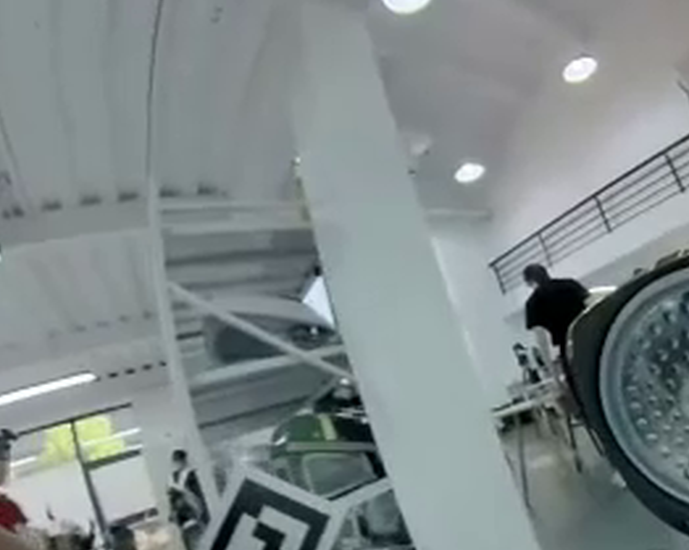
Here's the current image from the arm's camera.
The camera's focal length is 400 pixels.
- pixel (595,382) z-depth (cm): 30.8
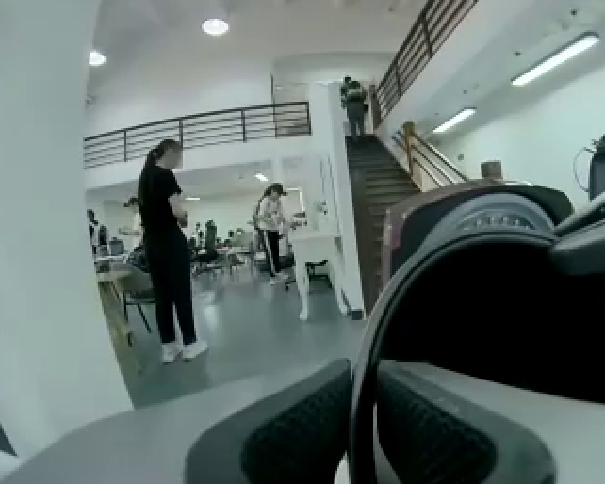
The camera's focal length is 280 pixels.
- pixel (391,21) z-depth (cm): 489.6
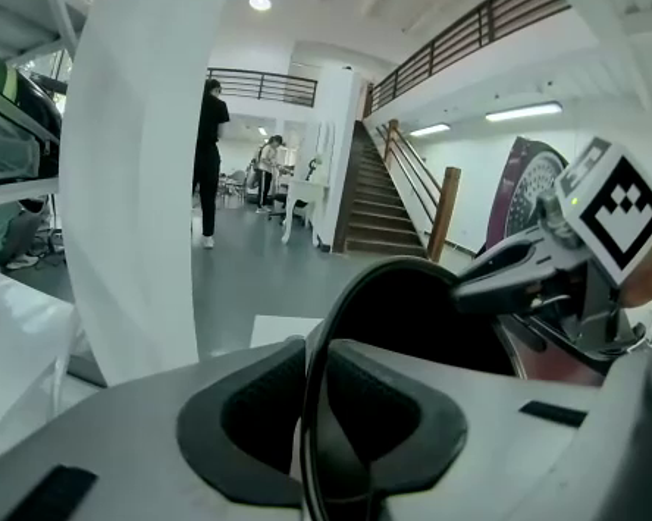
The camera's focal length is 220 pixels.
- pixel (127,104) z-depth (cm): 23.6
